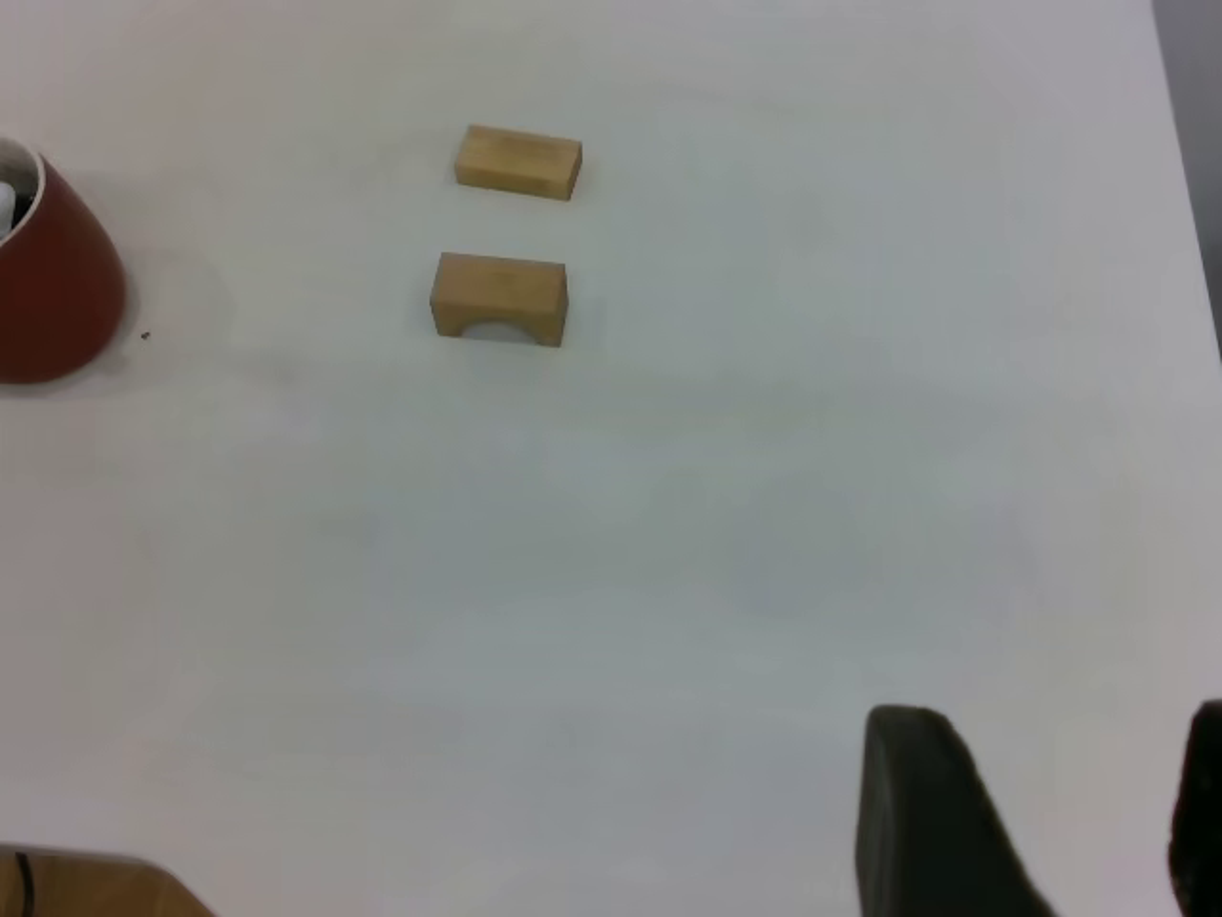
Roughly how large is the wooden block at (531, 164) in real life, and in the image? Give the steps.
Real span ≈ 6.2 cm
Endpoints: (458, 153), (577, 171)
Span in the image = √((577 - 458)² + (171 - 153)²) = 120 px
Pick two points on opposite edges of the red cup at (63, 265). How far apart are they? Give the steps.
Real span ≈ 9.1 cm
Endpoints: (63, 178), (63, 375)
Span in the image = 375 - 178 = 197 px
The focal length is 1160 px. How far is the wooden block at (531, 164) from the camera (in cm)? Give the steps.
Depth = focal length × real span / span in the image = 1160 × 6.2 / 120 = 59.9 cm
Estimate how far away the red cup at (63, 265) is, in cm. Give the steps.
Depth = focal length × real span / span in the image = 1160 × 9.1 / 197 = 53.6 cm
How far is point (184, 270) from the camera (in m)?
0.580
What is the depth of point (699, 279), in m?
0.578
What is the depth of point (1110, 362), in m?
0.553
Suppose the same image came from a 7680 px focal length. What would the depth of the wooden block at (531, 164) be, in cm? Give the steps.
Depth = focal length × real span / span in the image = 7680 × 6.2 / 120 = 396.8 cm
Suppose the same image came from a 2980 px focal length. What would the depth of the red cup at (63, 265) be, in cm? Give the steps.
Depth = focal length × real span / span in the image = 2980 × 9.1 / 197 = 137.7 cm
